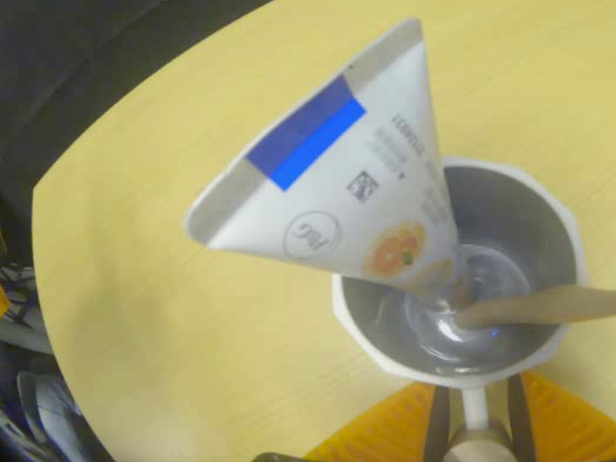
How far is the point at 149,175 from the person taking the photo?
0.363m

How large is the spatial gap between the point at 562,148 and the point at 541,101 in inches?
1.93

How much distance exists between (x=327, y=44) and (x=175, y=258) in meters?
0.256

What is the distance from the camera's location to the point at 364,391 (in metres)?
0.199

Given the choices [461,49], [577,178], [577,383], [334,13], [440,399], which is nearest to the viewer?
[440,399]

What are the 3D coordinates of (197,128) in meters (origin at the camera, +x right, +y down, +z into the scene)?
(-0.118, -0.106, 0.357)

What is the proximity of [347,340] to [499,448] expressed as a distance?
0.455ft

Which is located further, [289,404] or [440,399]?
[289,404]

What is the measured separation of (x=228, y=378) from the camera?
0.795 feet

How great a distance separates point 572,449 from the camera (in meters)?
0.067

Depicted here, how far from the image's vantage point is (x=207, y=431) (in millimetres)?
236

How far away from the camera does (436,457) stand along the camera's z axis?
0.085 metres

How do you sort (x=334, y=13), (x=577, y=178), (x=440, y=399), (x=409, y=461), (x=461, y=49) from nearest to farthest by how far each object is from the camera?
(x=409, y=461), (x=440, y=399), (x=577, y=178), (x=461, y=49), (x=334, y=13)

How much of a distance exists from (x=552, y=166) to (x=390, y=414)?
197mm

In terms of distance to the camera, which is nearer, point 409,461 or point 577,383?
point 409,461

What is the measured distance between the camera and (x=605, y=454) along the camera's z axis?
5.9 cm

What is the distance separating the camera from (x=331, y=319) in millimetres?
226

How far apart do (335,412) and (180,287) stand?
0.159 meters

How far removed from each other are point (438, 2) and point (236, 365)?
39.8 cm

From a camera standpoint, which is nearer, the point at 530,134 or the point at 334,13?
the point at 530,134

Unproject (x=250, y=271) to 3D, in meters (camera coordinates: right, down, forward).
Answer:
(-0.042, 0.032, 0.266)

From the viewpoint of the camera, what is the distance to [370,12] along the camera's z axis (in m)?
0.331

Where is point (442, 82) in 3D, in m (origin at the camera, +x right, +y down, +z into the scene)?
(0.096, -0.131, 0.259)
